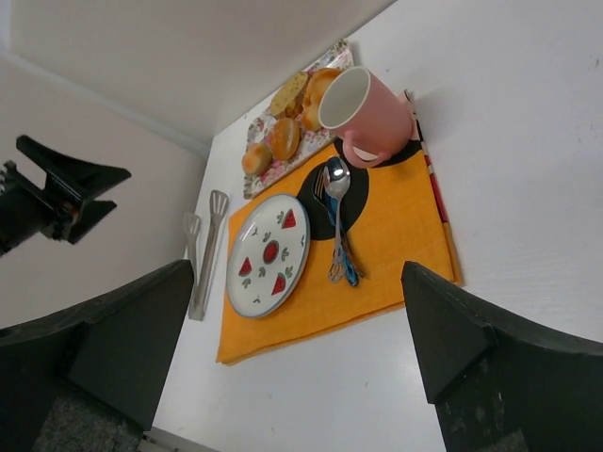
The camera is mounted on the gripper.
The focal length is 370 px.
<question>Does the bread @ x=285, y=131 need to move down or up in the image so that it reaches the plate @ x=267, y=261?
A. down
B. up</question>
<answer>A</answer>
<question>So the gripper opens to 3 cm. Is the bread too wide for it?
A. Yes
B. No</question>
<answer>A</answer>
